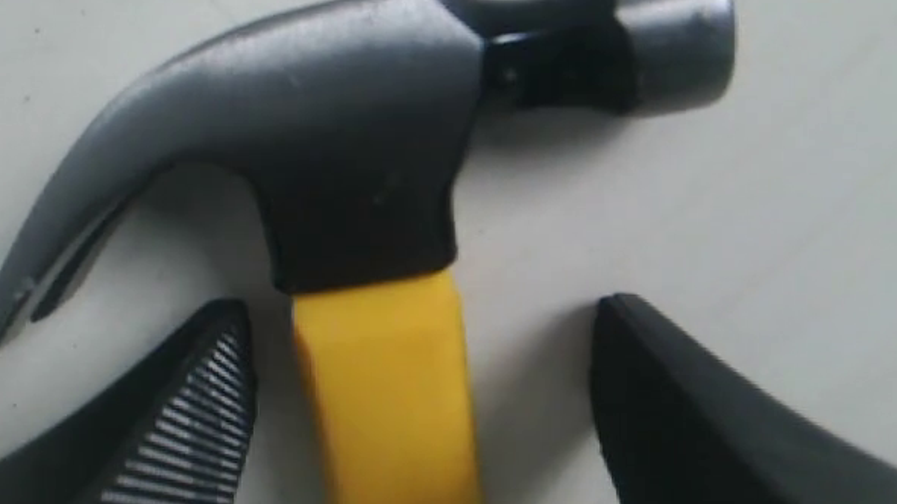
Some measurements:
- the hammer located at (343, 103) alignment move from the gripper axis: Left by 0.011 m; up by 0.046 m.
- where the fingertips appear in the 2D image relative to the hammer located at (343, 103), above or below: Below.
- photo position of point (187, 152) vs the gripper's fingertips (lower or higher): Higher.
